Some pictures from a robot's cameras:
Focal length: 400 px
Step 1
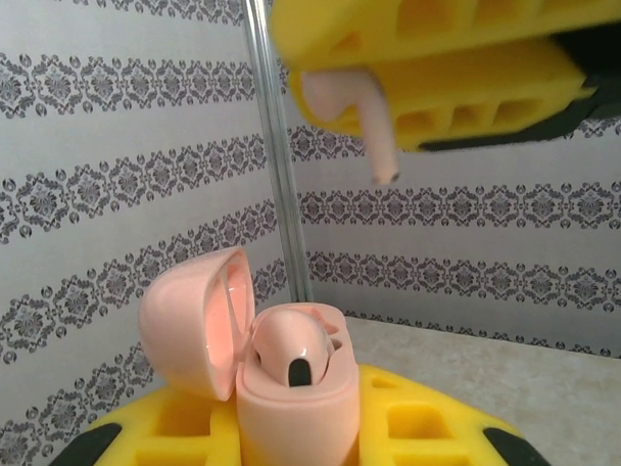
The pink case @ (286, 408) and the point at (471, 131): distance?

0.080 m

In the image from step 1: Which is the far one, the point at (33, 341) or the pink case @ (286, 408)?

the point at (33, 341)

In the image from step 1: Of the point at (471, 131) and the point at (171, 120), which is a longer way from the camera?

the point at (171, 120)

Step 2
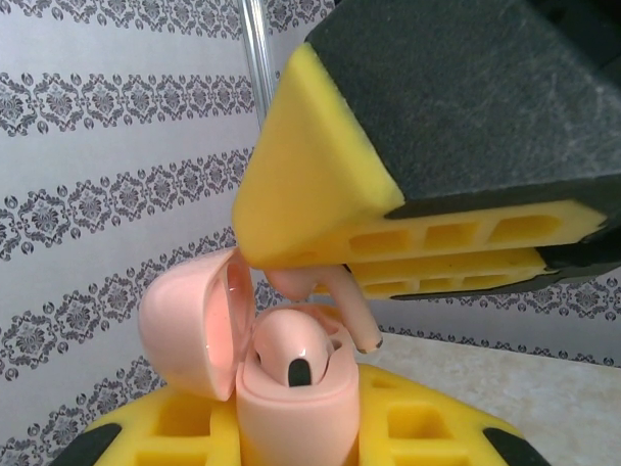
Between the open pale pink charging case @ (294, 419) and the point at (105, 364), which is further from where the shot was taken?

the point at (105, 364)

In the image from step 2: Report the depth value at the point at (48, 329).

0.482 m

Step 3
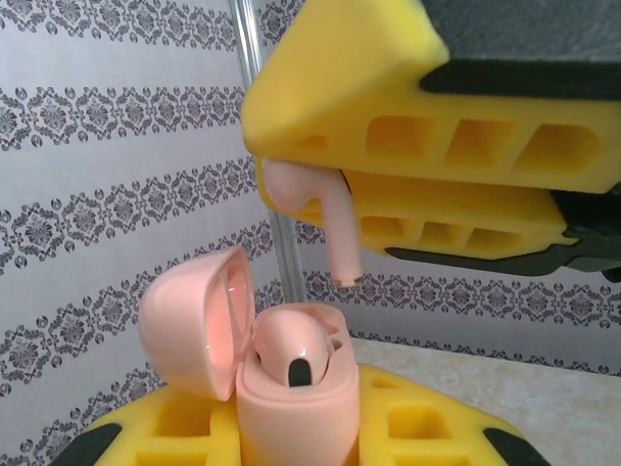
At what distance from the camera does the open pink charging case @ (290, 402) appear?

0.057 m

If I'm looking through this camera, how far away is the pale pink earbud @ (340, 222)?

0.081 m

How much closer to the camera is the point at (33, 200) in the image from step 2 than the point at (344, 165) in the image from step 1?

0.308 m

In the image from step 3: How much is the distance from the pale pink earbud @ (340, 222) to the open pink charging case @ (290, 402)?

0.037 m

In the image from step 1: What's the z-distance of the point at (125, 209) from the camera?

0.568 m

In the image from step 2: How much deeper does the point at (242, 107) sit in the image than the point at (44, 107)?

0.294 m

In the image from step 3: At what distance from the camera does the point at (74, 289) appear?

0.513 m

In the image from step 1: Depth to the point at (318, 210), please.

0.843 m

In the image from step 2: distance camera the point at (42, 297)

0.477 m

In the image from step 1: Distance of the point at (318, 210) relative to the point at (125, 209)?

0.394 m

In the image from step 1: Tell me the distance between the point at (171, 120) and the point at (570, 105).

0.626 m

